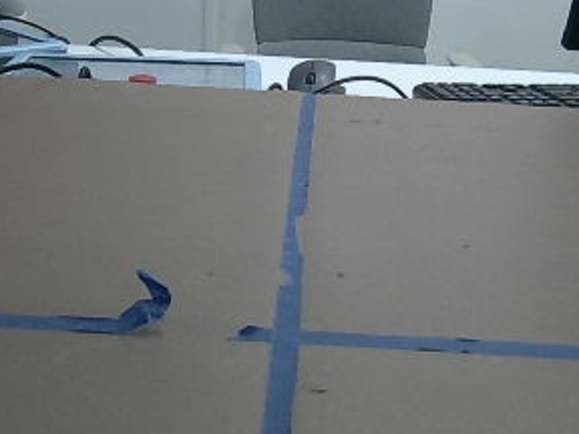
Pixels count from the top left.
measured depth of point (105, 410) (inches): 11
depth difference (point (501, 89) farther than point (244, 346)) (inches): 33
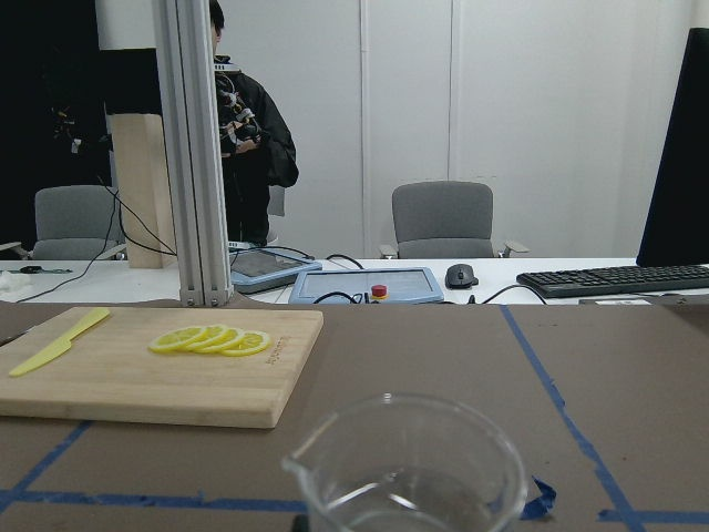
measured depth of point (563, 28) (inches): 93
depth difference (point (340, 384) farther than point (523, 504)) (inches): 6
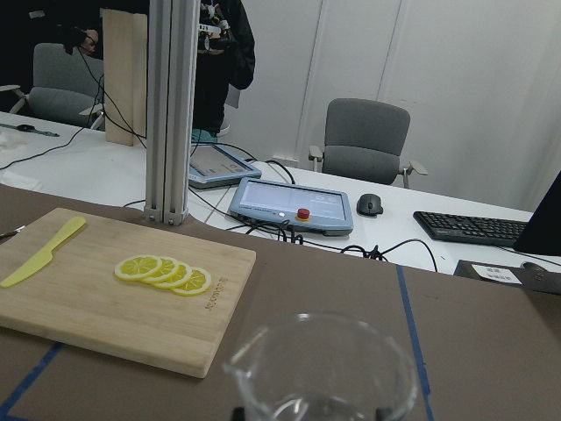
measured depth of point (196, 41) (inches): 22
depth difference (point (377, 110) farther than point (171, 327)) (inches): 64
